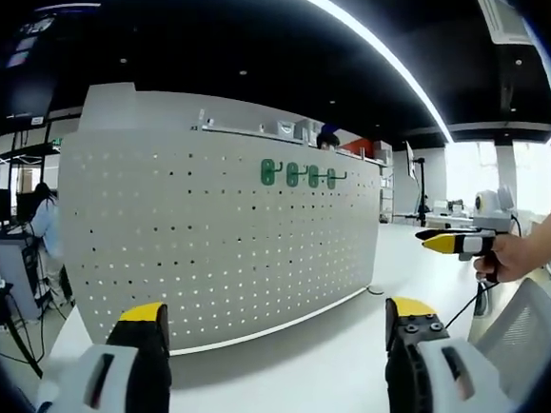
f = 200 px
depth order the spot at pixel (300, 127) vs the spot at pixel (308, 365) - farther: spot at pixel (300, 127)
camera distance the spot at pixel (439, 155) minus the spot at pixel (272, 353) (inches): 146
depth reading for the spot at pixel (231, 295) (inches): 12
the spot at pixel (264, 121) observed depth (inches): 121
camera depth of the spot at pixel (352, 319) (inches): 15
